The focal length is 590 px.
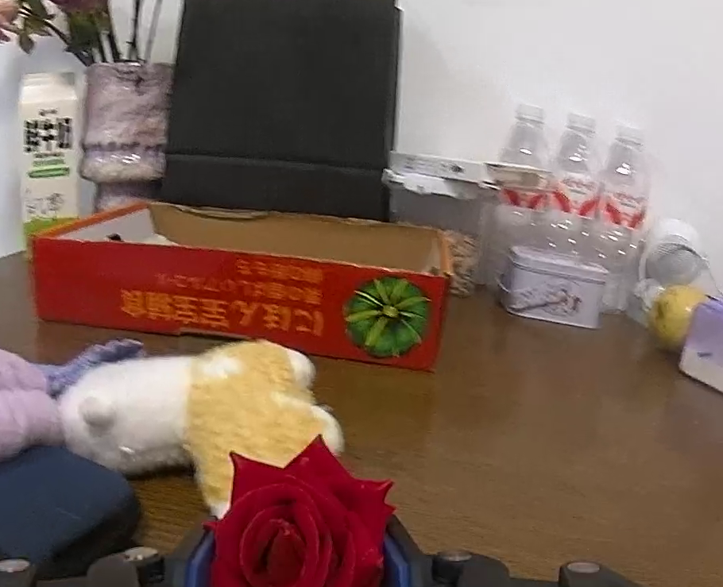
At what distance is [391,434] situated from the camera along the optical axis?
32.1 centimetres

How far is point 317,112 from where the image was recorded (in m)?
0.602

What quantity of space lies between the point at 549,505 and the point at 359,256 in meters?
0.391

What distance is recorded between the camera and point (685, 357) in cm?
48.0

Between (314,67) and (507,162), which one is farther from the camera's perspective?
(507,162)

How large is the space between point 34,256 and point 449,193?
393 mm

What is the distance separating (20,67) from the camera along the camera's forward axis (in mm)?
756

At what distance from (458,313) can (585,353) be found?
12.9 centimetres

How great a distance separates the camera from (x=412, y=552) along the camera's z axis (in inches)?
4.16

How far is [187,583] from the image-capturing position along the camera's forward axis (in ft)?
0.292

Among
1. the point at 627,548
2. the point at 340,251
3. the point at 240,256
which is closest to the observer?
the point at 627,548

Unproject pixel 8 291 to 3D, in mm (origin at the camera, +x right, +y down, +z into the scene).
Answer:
(-342, -12, 507)

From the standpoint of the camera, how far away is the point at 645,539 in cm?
24.3

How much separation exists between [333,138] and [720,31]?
0.517m

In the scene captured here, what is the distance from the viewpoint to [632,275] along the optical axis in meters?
0.653

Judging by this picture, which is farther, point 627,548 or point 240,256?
point 240,256

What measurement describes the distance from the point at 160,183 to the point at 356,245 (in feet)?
0.838

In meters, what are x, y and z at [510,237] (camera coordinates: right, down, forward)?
(0.168, -0.066, 0.653)

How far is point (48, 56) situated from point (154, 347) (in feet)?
2.019

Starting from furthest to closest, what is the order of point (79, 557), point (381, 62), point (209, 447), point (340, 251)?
point (340, 251)
point (381, 62)
point (209, 447)
point (79, 557)

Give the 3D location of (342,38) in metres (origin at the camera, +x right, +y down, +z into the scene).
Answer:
(-0.014, -0.267, 0.577)

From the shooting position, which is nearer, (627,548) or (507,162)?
(627,548)

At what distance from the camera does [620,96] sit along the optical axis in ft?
2.116
